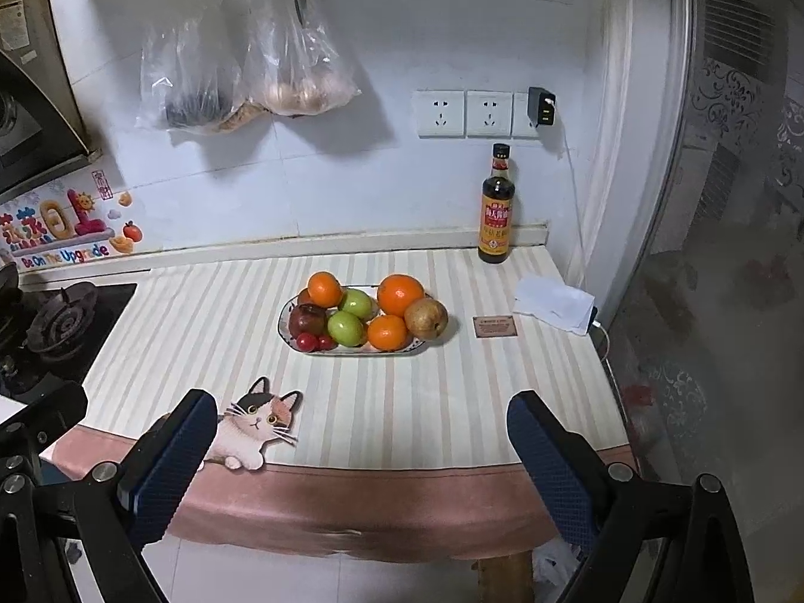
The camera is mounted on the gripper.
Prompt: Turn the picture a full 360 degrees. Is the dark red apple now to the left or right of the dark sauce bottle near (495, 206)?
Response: left

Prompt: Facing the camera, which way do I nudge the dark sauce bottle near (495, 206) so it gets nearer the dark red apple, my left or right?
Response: right

